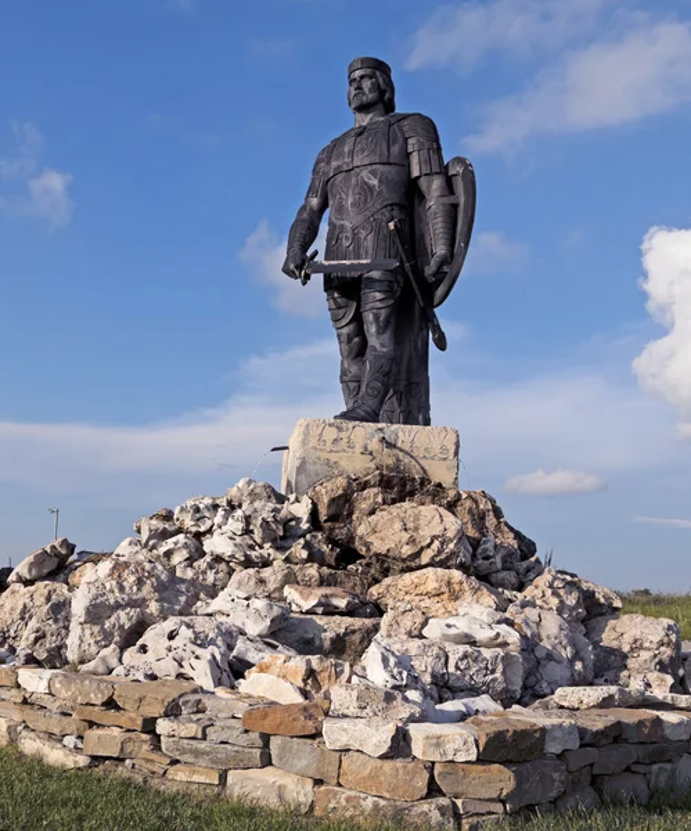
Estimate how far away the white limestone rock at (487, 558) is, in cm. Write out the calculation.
Edge pixels: (487, 536), (487, 575)
Actual size ≈ 26.9 cm
Size in the image = 575 - 536 = 39 px
Focal length ≈ 980 px
Distance from the camera = focal length * actual size / size in the image = 980 * 26.9 / 39 = 675.9 cm
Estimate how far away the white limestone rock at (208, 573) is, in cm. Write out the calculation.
Edge pixels: (180, 562), (221, 590)
Actual size ≈ 32.5 cm
Size in the image = sqrt((221 - 180)^2 + (590 - 562)^2) = 50 px
Distance from the camera = focal length * actual size / size in the image = 980 * 32.5 / 50 = 637.0 cm
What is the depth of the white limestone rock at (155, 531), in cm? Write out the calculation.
Edge pixels: (140, 542), (179, 525)
Actual size ≈ 28.9 cm
Size in the image = sqrt((179 - 140)^2 + (542 - 525)^2) = 43 px
Distance from the camera = focal length * actual size / size in the image = 980 * 28.9 / 43 = 658.7 cm
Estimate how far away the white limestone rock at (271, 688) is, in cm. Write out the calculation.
Edge pixels: (239, 682), (305, 699)
Actual size ≈ 31.6 cm
Size in the image = sqrt((305 - 239)^2 + (699 - 682)^2) = 68 px
Distance from the camera = focal length * actual size / size in the image = 980 * 31.6 / 68 = 455.4 cm
